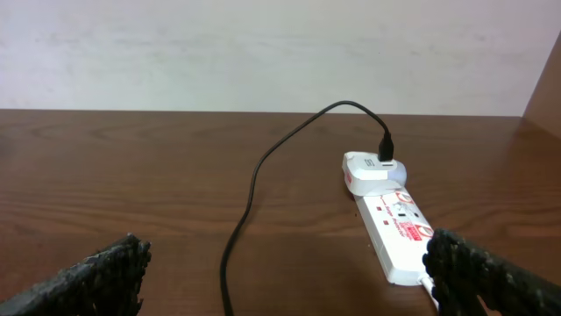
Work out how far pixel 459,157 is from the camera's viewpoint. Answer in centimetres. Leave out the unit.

47.9

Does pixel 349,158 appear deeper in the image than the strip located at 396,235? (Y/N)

Y

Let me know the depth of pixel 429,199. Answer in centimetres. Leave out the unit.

38.0

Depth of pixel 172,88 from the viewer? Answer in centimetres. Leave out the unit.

58.6

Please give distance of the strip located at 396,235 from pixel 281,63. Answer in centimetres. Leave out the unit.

40.4

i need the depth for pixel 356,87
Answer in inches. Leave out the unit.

23.6

